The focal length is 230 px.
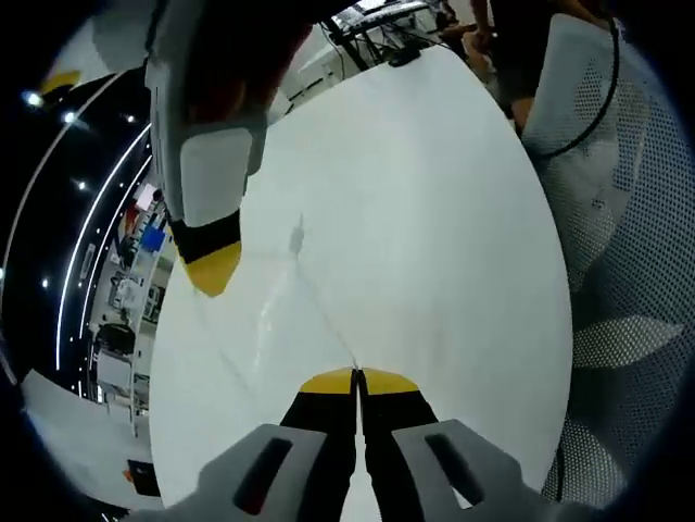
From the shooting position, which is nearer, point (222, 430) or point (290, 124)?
point (222, 430)

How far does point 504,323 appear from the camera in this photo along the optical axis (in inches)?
5.51

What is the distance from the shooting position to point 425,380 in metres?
0.157

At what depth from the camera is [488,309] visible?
5.98 inches

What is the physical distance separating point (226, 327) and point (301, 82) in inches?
195.17

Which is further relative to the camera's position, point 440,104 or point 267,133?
point 267,133

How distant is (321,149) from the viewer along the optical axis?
40.1cm

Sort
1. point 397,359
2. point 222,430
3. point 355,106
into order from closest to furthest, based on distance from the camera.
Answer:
point 397,359
point 222,430
point 355,106

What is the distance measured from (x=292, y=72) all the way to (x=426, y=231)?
4.982m

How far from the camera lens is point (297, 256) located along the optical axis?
305mm

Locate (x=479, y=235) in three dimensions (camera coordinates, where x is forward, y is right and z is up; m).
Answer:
(0.179, 0.109, 0.024)

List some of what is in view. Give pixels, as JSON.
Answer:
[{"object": "clear plastic zip bag", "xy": [285, 294]}]

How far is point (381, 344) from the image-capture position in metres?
0.190

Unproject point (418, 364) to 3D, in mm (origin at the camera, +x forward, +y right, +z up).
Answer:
(165, 51, -81)

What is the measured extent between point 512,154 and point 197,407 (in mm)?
652

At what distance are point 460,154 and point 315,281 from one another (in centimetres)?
22.5

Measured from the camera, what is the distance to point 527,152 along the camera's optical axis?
17.6 centimetres

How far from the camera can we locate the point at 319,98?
587mm
